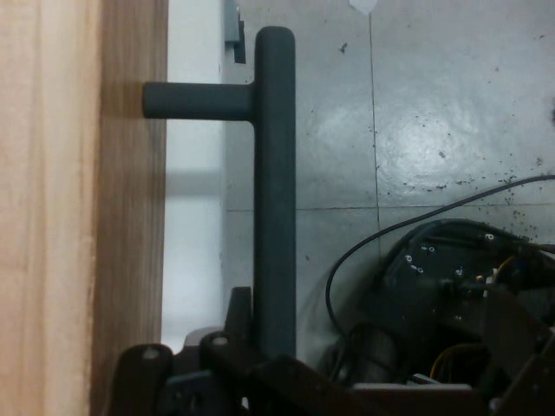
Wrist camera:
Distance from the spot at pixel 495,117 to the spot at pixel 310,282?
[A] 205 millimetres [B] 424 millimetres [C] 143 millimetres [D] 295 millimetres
B
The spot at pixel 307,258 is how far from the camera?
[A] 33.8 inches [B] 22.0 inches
A
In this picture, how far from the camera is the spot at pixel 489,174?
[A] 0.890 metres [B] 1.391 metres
A
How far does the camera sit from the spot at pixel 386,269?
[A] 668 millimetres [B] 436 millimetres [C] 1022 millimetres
A
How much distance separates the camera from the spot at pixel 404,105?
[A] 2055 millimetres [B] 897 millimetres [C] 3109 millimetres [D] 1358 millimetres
B
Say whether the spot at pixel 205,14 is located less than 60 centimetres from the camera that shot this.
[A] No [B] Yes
B
